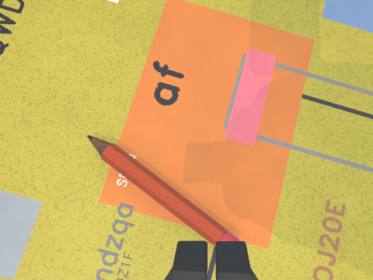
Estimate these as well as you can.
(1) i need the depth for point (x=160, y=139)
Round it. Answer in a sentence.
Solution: Point (x=160, y=139) sits about 0.19 metres away.
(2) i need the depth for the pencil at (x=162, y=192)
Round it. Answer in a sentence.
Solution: The pencil at (x=162, y=192) sits about 0.17 metres away.
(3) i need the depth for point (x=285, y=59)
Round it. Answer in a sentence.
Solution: Point (x=285, y=59) sits about 0.20 metres away.
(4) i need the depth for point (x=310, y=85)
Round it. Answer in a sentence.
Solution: Point (x=310, y=85) sits about 0.20 metres away.
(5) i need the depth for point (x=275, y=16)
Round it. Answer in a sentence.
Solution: Point (x=275, y=16) sits about 0.21 metres away.
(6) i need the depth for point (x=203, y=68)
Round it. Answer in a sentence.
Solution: Point (x=203, y=68) sits about 0.20 metres away.
